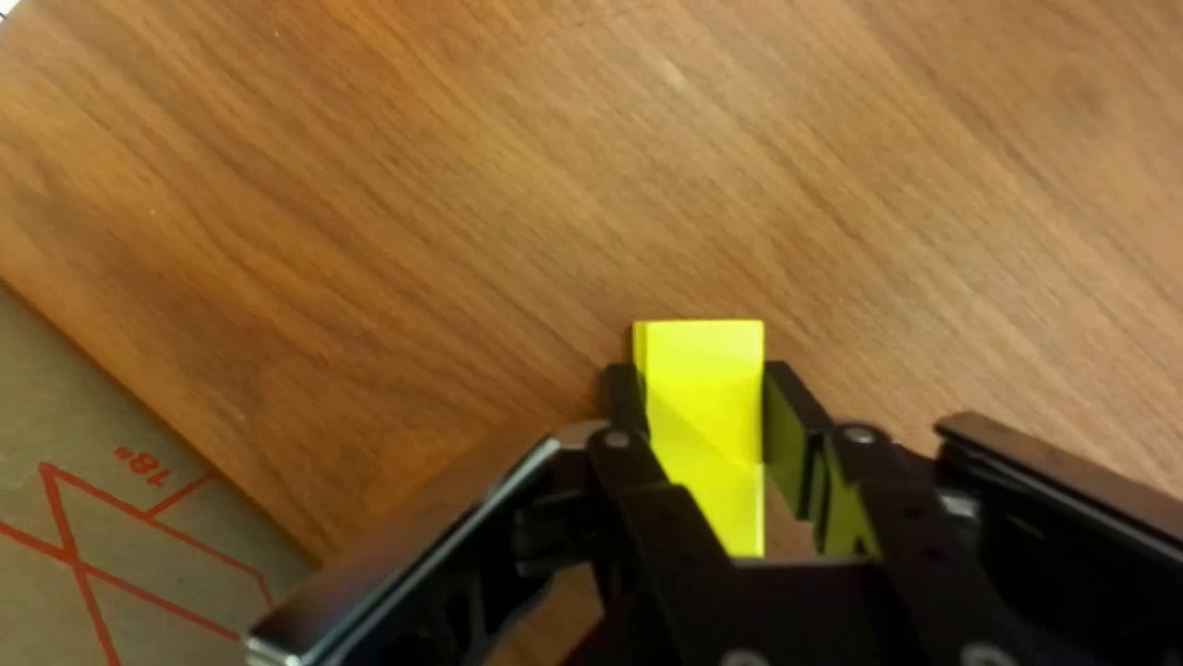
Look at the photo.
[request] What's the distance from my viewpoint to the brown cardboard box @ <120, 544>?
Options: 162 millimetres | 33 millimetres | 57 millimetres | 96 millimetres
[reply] 162 millimetres
